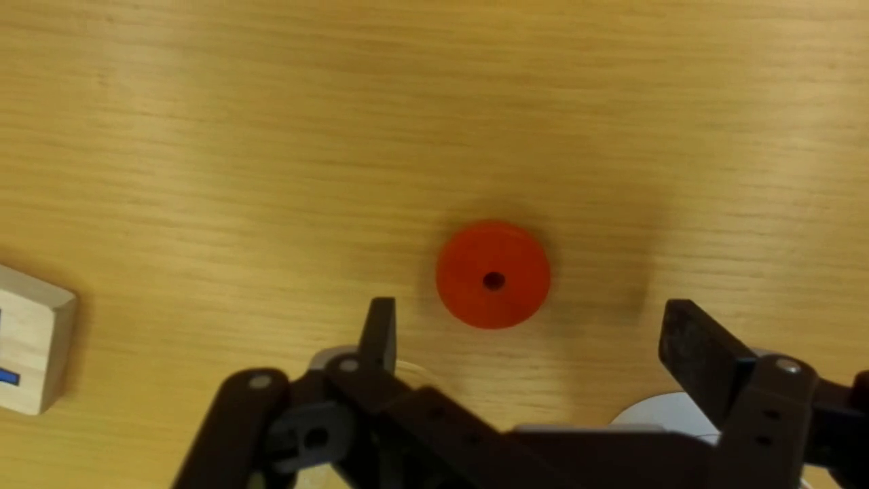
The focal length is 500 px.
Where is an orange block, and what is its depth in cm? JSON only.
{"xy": [493, 257], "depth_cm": 15.8}
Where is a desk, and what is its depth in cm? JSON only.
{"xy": [237, 136], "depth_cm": 15.7}
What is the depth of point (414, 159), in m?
0.157
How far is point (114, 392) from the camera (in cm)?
20.1
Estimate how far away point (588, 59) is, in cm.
14.2
